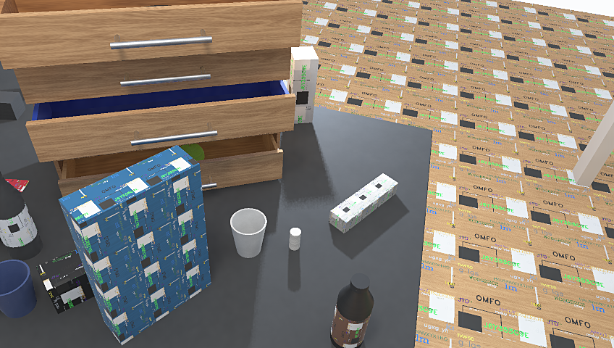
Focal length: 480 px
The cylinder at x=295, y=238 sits 0.97 m from the camera.
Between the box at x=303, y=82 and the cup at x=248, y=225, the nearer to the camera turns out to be the cup.
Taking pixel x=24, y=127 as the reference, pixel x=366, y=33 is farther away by 2.74 m.
